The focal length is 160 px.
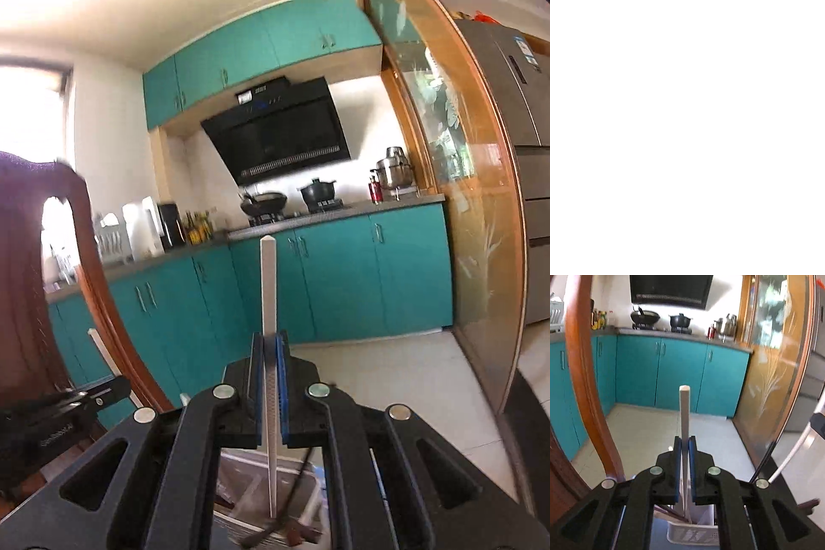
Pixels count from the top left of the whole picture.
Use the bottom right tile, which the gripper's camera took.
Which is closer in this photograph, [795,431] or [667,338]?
[667,338]

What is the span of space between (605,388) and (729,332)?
1.460 meters

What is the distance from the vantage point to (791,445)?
1.424 meters

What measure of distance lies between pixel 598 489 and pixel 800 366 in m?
0.982

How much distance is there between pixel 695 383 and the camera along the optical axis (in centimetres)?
147.1

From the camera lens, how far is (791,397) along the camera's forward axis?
0.775 m

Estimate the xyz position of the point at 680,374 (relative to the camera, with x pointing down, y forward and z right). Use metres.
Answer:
(-0.356, 1.424, -0.068)

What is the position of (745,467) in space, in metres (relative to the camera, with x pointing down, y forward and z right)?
(0.426, 1.091, 0.452)

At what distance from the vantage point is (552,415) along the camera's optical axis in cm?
56.2

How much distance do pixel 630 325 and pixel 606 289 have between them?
66.6cm

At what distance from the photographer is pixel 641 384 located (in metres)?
1.444

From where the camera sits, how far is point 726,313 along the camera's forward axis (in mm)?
1597

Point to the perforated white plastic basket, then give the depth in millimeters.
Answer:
[690, 534], 207 millimeters

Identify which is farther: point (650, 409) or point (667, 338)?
point (650, 409)

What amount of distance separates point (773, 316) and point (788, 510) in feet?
4.590

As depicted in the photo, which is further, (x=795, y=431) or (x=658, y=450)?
(x=795, y=431)

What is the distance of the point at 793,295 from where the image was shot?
25.48 inches

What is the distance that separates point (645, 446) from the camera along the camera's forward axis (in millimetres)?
1127
